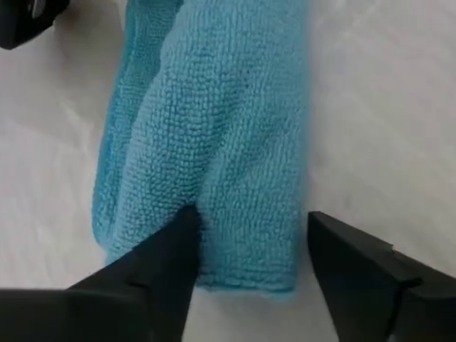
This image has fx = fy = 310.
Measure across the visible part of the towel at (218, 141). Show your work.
Real size ~ 8.1 cm
Edge pixels: (105, 132), (305, 148)
Size in pixels = sqrt((305 - 105)**2 + (148 - 132)**2) = 201 px
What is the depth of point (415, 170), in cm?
10.3
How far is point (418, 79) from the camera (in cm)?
10.9
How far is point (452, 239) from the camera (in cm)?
9.5
